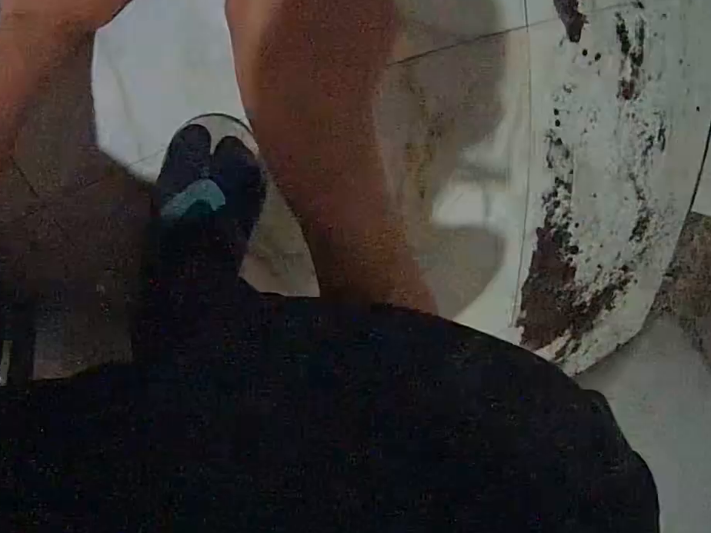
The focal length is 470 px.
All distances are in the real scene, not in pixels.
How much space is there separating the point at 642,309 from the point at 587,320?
0.239 m

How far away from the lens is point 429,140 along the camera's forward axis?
0.460m

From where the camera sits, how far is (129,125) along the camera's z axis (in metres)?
0.340

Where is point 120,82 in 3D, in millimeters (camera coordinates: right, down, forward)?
(-179, -147, 318)

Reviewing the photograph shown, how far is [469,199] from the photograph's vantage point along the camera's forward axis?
21.19 inches

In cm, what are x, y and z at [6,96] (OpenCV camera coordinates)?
(-24.9, -12.9, 26.0)

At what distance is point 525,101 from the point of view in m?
0.479

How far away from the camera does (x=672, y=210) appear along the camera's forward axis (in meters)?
0.772

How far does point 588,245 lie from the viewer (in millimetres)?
707

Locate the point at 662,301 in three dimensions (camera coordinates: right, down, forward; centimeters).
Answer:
(77.9, 8.6, 99.5)

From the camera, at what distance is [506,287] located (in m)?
0.690

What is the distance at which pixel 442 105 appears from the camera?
17.23 inches

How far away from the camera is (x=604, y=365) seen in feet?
3.409
